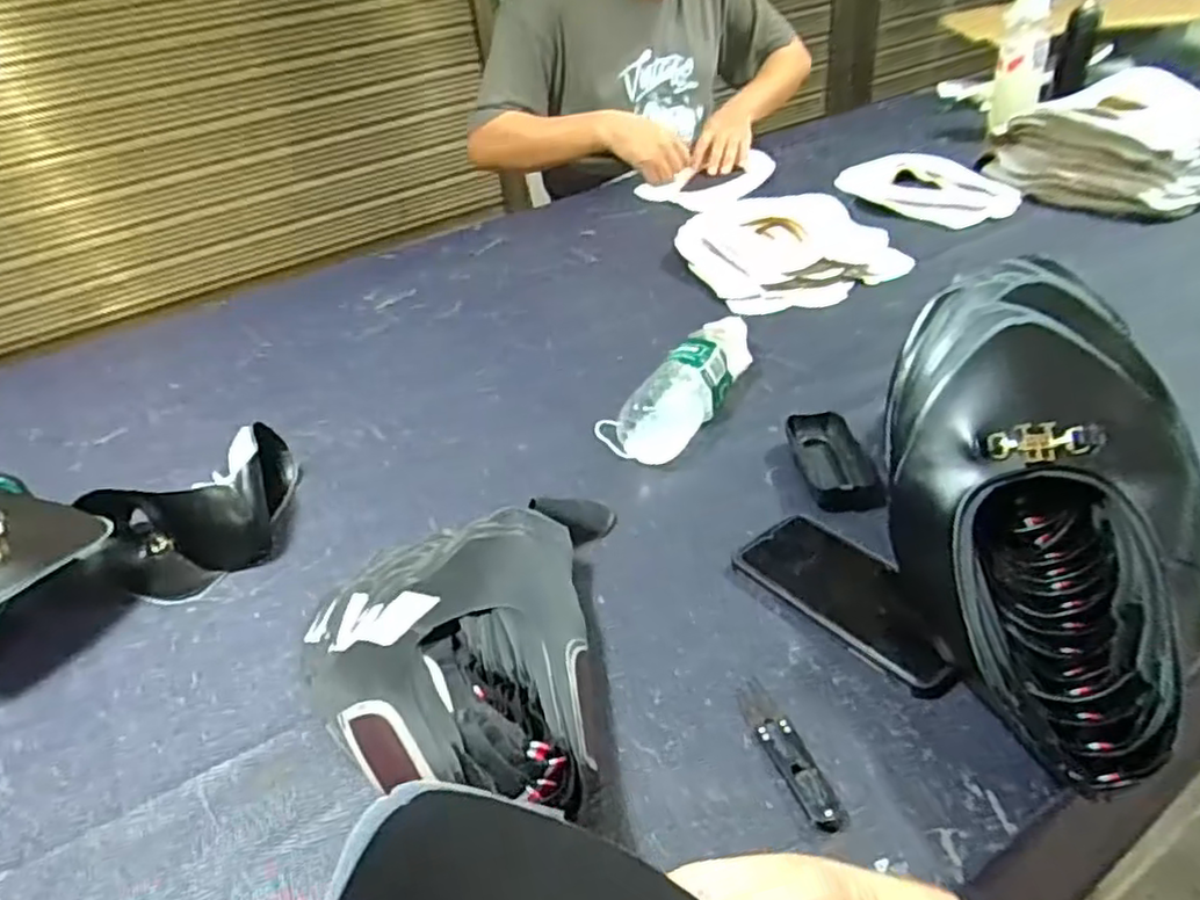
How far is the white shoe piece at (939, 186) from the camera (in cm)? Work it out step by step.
Endpoints: (845, 168), (1015, 211)
True size ≈ 25.9 cm
Apparent size = √((1015 - 845)² + (211 - 168)²) = 175 px
Focal length ≈ 790 px
Depth = focal length · true size / apparent size = 790 · 25.9 / 175 = 116.9 cm
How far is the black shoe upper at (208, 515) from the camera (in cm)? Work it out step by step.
Endpoints: (105, 556), (301, 472)
True size ≈ 17.4 cm
Apparent size = √((301 - 105)² + (556 - 472)²) = 213 px
Depth = focal length · true size / apparent size = 790 · 17.4 / 213 = 64.5 cm
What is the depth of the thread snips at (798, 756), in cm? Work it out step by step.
Endpoints: (744, 686), (839, 831)
True size ≈ 9.9 cm
Apparent size = √((839 - 744)² + (831 - 686)²) = 173 px
Depth = focal length · true size / apparent size = 790 · 9.9 / 173 = 45.2 cm
